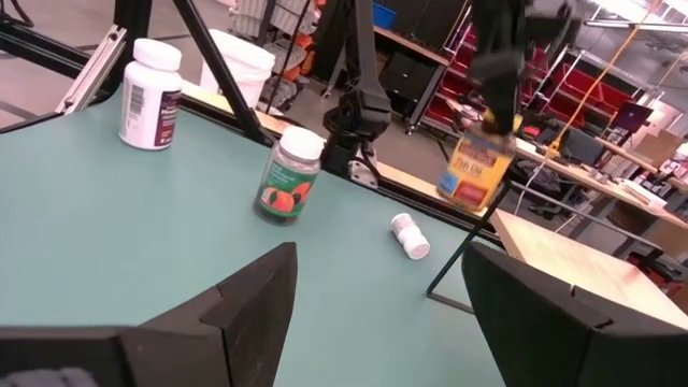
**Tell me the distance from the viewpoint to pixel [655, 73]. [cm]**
about 390.0cm

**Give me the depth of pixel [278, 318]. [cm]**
about 8.6cm

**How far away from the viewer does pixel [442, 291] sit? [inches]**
about 18.3in

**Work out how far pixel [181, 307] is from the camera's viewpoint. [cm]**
about 6.5cm

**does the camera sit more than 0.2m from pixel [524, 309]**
no

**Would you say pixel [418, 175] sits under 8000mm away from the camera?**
yes

